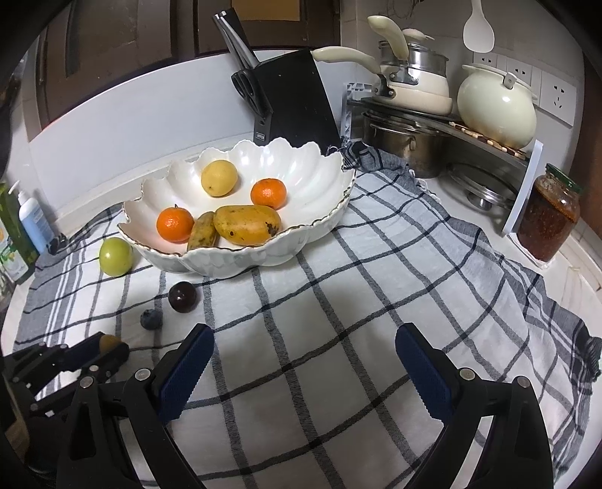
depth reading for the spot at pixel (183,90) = 31.0 cm
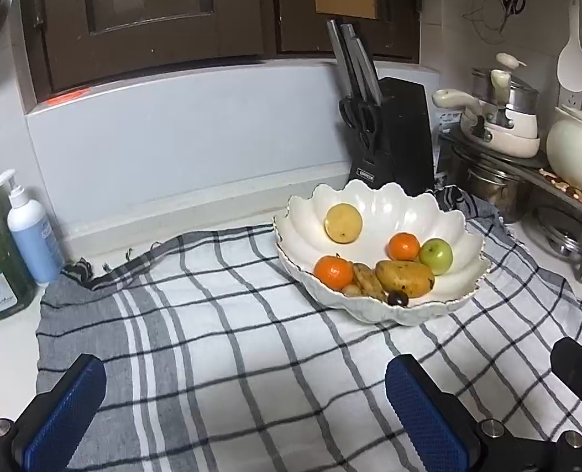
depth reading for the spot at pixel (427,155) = 56.7 cm
